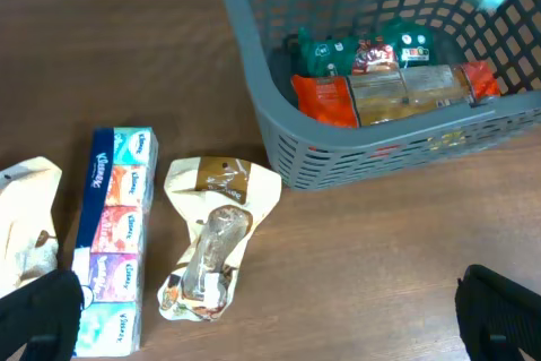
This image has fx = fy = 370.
> With left and right reversed by mistake, which of the multicolour tissue pack or the beige-brown pouch would be picked as 'the one on the right'?
the multicolour tissue pack
> Between the claim that the multicolour tissue pack is further left than the beige-brown pouch and the claim that the beige-brown pouch is further left than the multicolour tissue pack, which is mistaken, the first claim or the second claim?
the second claim
